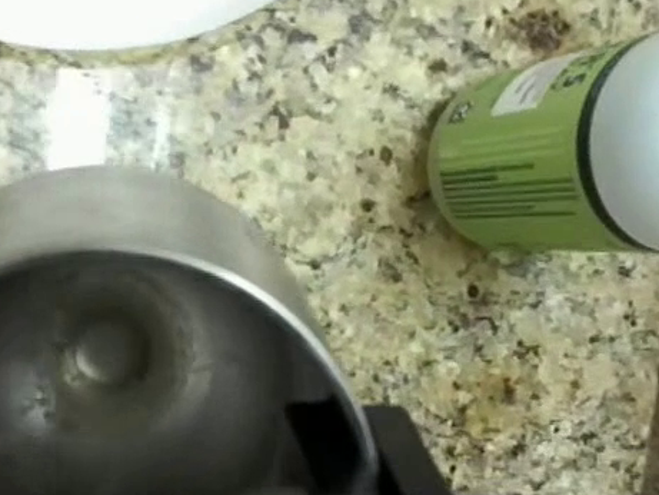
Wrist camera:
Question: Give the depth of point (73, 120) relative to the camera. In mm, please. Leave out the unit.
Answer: 370

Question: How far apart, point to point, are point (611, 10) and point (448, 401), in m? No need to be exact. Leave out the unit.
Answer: 0.17

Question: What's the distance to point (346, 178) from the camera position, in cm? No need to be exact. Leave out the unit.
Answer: 42

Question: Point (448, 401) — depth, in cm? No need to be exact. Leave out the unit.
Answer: 44

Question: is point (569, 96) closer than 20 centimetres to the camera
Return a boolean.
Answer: false

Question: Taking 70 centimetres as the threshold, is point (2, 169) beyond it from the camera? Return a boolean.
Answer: false

